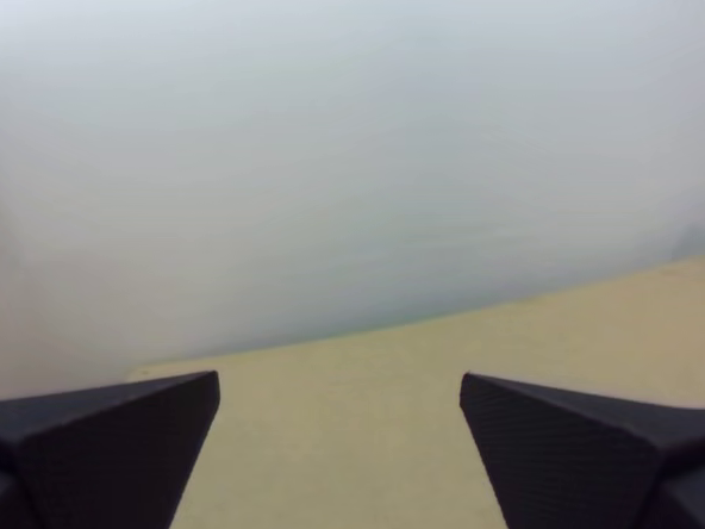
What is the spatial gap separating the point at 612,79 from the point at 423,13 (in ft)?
1.334

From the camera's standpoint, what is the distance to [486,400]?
9.4cm

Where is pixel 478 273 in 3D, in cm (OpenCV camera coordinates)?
(20.0, 1.3, 63.4)

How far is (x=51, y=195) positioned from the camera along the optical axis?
490mm

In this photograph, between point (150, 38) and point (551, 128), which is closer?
point (150, 38)

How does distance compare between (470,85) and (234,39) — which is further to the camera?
(470,85)

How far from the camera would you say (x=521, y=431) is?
7.8 centimetres

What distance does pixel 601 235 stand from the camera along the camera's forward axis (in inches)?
26.55

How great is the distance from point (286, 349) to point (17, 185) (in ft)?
1.630

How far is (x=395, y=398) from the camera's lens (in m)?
0.348

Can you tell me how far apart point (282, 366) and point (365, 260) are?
0.217 metres

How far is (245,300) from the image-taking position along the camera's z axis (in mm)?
574

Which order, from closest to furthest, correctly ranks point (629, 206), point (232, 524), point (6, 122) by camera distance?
point (232, 524) < point (6, 122) < point (629, 206)

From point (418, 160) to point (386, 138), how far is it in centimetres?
5.7

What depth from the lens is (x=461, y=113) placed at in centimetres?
58.4

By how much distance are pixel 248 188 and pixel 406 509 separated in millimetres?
453

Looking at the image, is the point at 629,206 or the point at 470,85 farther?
the point at 629,206

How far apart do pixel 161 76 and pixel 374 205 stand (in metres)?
0.364

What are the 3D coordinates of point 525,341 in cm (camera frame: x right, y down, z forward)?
(18.9, 8.2, 41.4)

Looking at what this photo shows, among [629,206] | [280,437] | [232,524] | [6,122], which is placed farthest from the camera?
[629,206]

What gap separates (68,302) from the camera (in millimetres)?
521

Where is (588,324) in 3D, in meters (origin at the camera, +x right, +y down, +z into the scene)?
(0.279, 0.068, 0.424)

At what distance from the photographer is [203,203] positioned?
1.770ft
